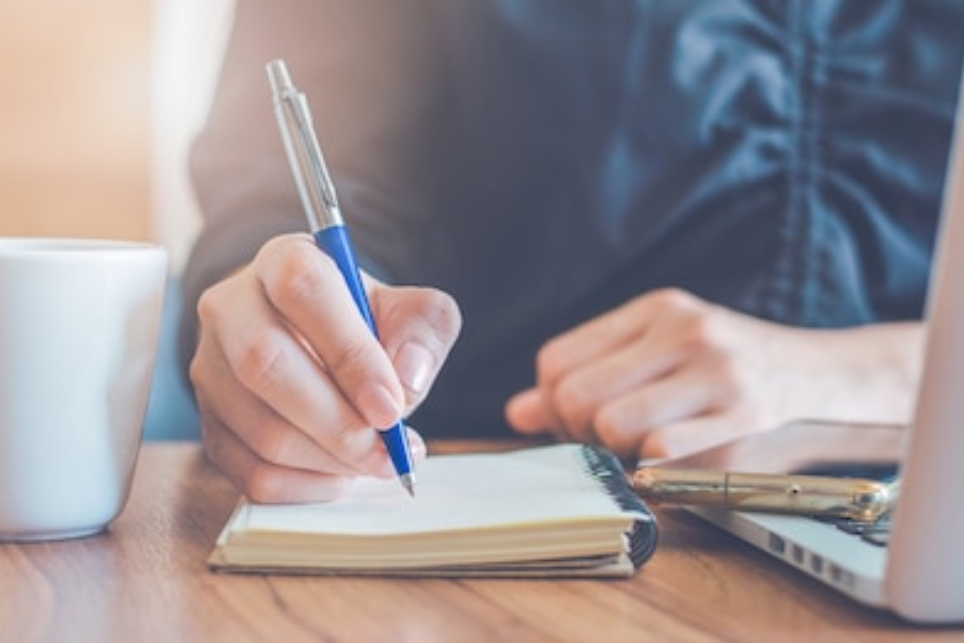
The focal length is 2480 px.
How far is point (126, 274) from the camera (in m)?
0.737
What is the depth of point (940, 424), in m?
0.618
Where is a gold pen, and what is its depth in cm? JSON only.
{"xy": [767, 491], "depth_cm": 75.2}
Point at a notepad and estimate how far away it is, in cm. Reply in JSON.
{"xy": [457, 523], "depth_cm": 70.8}
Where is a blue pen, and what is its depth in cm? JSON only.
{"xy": [326, 222], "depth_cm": 77.2}
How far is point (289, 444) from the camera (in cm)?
76.2
